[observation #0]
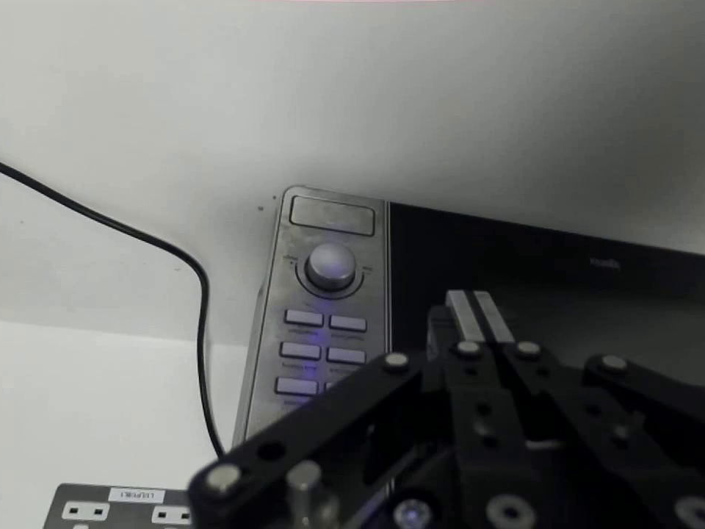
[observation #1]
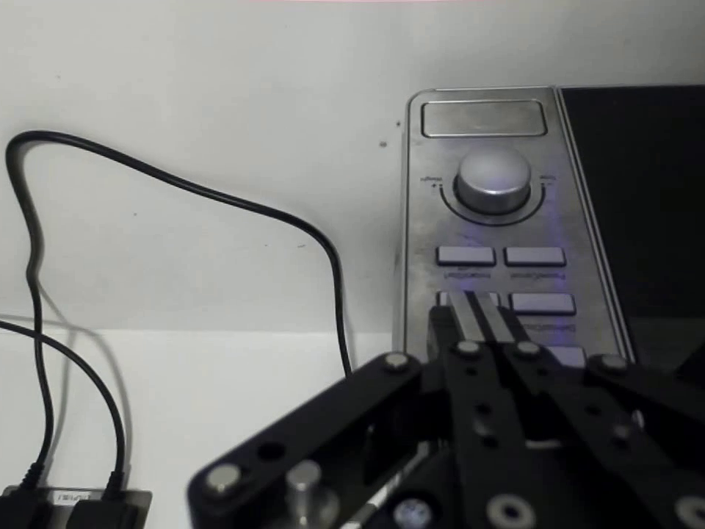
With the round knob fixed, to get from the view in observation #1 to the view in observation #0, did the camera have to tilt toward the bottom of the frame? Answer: No
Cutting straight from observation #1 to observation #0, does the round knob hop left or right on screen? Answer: Left
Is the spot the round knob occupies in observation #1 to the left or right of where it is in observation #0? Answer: Right
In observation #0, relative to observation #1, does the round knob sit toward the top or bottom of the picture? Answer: Bottom
